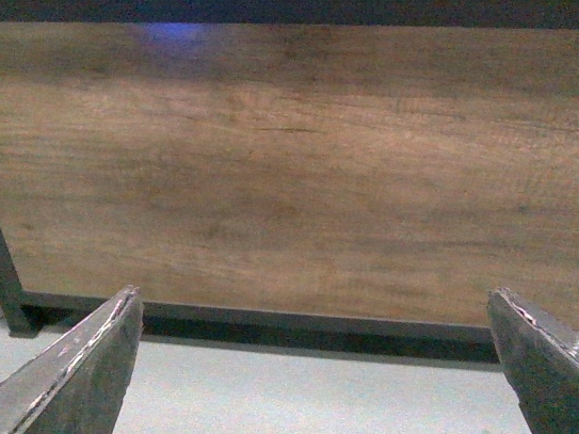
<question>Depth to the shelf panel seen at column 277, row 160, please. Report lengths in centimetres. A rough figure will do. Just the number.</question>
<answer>51</answer>
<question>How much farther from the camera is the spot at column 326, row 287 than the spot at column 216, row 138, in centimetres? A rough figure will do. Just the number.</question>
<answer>12</answer>
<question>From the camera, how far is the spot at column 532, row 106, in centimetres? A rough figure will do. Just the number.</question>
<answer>46</answer>
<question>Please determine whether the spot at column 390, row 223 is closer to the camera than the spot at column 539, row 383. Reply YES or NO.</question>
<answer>NO</answer>
